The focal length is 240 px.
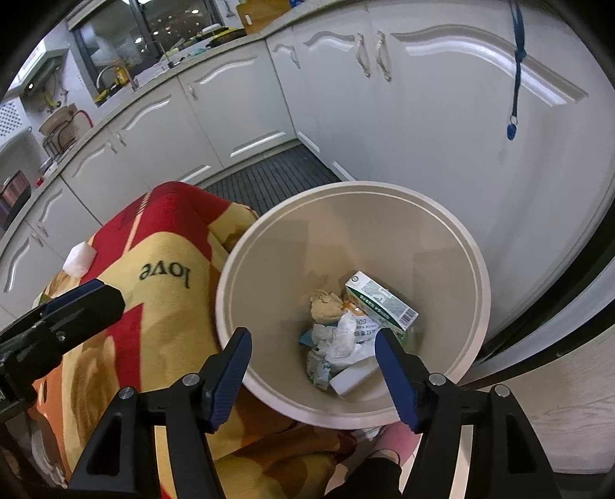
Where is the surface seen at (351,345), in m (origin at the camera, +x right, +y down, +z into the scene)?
(0.064, 0.110, 0.346)

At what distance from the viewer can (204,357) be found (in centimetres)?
16.8

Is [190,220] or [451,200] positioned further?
[451,200]

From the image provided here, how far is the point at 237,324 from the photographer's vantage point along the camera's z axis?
229mm

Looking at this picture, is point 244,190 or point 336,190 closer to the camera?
point 336,190

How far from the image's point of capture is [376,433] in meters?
0.469

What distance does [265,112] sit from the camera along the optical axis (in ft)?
3.467

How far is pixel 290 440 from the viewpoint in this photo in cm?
22.1

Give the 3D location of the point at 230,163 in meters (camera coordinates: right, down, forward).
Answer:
(-0.458, -0.637, 1.221)

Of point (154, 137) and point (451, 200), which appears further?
point (154, 137)

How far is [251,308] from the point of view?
27.1 cm

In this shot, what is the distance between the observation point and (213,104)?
915mm

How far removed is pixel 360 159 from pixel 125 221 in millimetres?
624

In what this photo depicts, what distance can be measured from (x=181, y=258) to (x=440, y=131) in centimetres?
40.2

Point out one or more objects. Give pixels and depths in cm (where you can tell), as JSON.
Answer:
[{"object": "white sponge block", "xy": [79, 259]}, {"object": "beige round bin", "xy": [477, 284], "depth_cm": 17.7}]

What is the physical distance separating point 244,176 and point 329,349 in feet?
3.813

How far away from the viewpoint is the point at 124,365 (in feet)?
0.421

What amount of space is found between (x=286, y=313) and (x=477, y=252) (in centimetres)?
27.6
